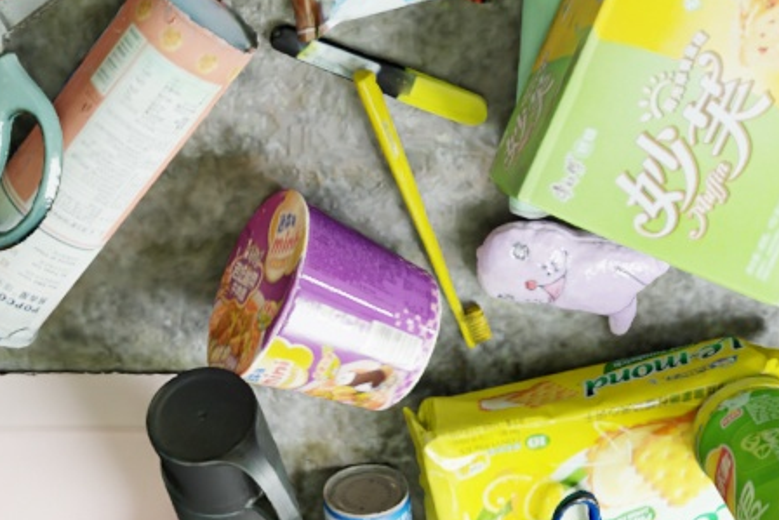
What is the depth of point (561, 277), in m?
0.886
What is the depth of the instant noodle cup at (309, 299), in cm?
88.0
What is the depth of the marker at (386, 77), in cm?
85.4
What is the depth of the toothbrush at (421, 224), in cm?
88.9
